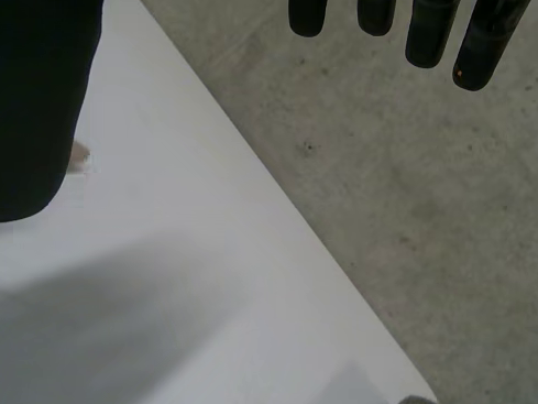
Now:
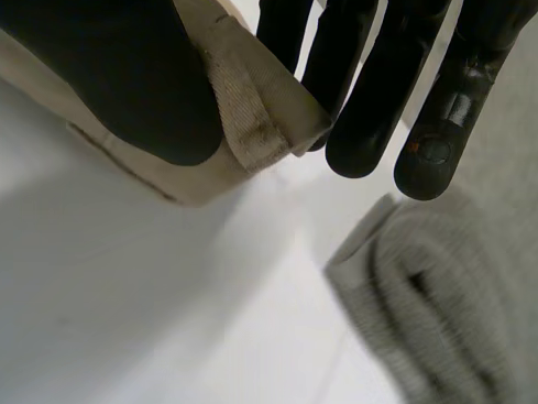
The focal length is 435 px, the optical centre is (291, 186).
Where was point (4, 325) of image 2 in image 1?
out of view
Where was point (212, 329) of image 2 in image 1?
out of view
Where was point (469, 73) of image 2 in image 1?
moved
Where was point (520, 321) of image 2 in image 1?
out of view
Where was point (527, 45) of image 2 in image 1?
[479, 241]
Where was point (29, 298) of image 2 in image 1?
out of view
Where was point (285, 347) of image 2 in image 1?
out of view
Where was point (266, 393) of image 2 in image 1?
out of view
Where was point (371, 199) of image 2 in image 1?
out of view
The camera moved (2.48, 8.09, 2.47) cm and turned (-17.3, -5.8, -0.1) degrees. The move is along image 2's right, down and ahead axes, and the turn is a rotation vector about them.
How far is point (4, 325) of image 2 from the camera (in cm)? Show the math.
Same point in image 1: out of view, so can't triangulate
Depth: about 15.3 cm
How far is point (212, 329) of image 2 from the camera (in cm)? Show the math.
Same point in image 1: out of view, so can't triangulate
Depth: about 21.6 cm
